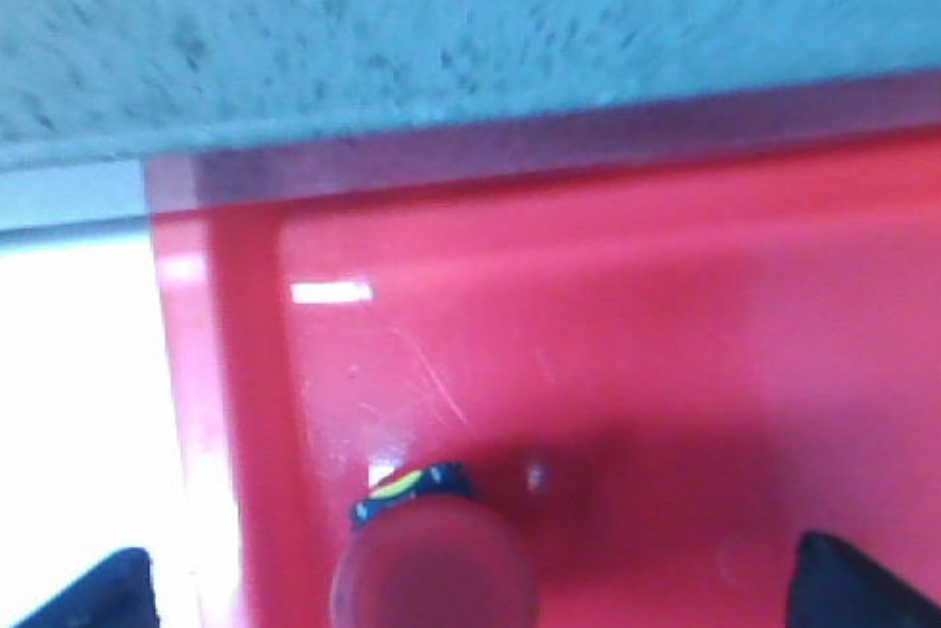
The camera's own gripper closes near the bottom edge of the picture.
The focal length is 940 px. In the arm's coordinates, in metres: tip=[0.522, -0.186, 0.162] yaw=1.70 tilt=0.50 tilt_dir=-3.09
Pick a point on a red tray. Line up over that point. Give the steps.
Red tray: at (684, 367)
Where the gripper would land: (482, 575)
Error right in the image ≈ 0.057 m
Error up in the image ≈ 0.046 m
Image right, in the arm's axes = (cos(yaw), sin(yaw)) = (cos(1.70), sin(1.70)) = (-0.129, 0.992)
Image up, in the arm's axes = (-sin(yaw), cos(yaw)) = (-0.992, -0.129)
Move = error right × image right + error up × image up = 0.057 × (-0.129, 0.992) + 0.046 × (-0.992, -0.129) = (-0.053, 0.051) m
Goal = tip + move = (0.522, -0.186) + (-0.053, 0.051) = (0.469, -0.135) m
Distance to move = √((-0.053)² + 0.051²) = 0.074 m
Lined up before moving (within 0.02 m)? 0.074 ≥ 0.02, so no
